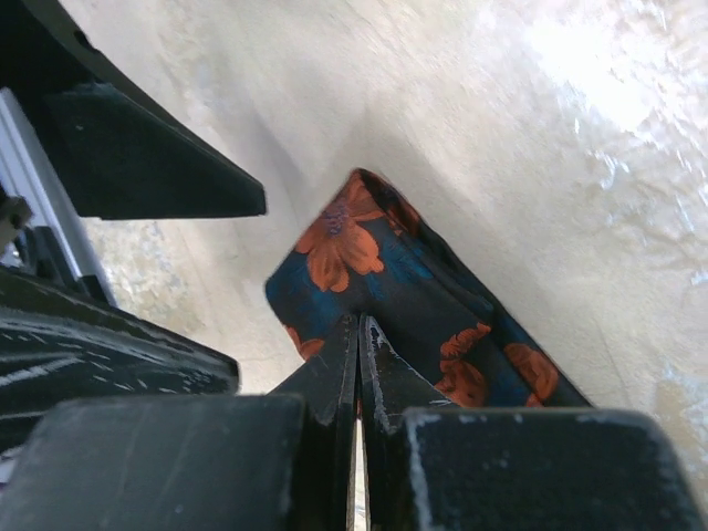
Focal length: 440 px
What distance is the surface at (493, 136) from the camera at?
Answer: 0.162 metres.
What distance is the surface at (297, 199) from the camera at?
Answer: 0.219 metres.
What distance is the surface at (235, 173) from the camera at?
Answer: 0.165 metres.
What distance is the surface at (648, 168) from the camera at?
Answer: 0.136 metres.
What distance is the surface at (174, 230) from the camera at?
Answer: 0.280 metres.
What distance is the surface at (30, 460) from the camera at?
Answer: 0.031 metres.
